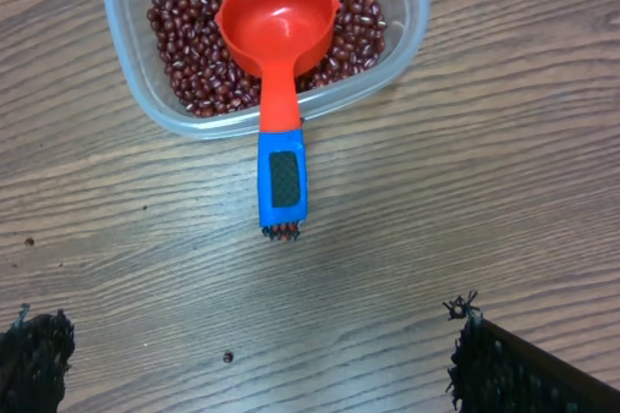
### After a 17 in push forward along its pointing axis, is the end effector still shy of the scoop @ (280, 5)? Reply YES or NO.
NO

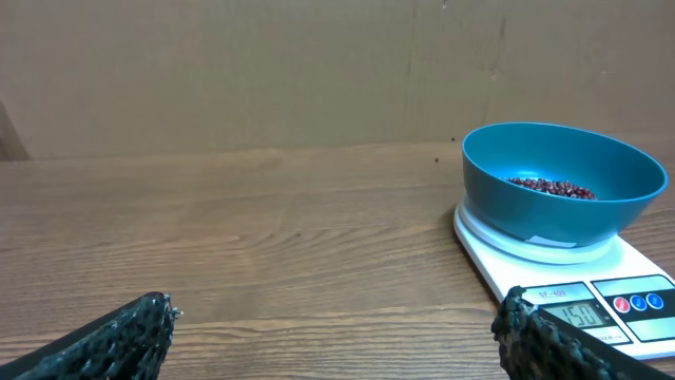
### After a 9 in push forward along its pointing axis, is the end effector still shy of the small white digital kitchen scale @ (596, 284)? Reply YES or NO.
NO

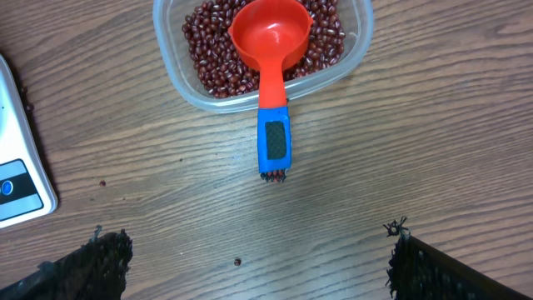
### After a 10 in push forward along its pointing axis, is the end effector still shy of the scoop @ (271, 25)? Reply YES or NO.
NO

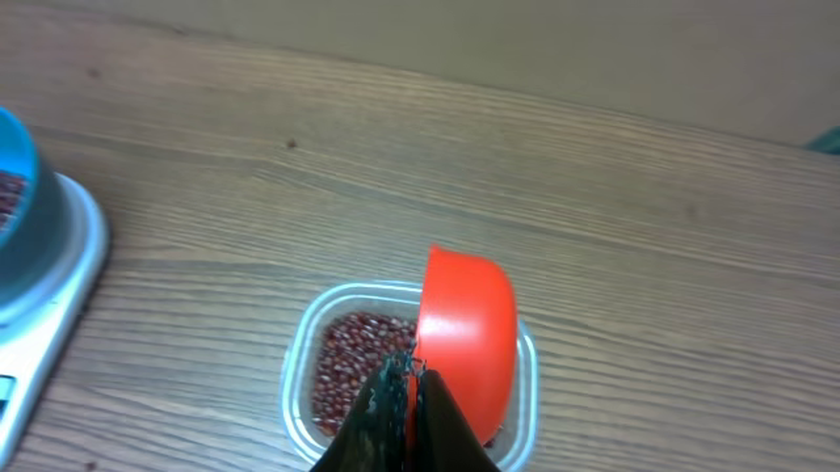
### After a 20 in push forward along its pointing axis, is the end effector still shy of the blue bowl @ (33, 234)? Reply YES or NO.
NO

